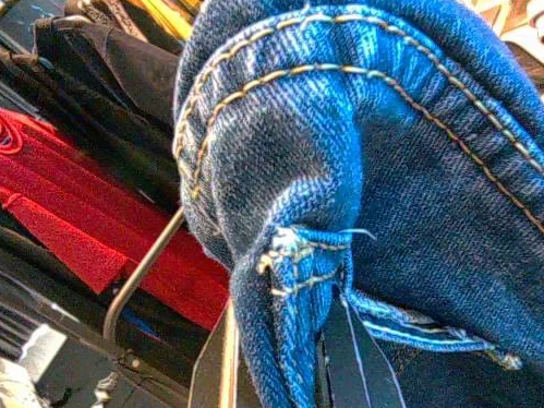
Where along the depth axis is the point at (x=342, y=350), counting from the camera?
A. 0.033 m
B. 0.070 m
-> B
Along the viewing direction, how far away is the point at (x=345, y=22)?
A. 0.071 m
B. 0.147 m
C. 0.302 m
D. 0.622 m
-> A
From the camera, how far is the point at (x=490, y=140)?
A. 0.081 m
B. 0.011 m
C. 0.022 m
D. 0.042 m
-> A
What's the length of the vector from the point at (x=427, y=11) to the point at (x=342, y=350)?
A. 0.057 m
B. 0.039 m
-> A
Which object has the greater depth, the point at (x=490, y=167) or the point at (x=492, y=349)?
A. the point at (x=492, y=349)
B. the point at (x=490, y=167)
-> A
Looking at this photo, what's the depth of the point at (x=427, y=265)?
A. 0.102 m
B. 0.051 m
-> A
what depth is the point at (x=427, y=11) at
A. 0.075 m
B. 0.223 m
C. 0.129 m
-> A
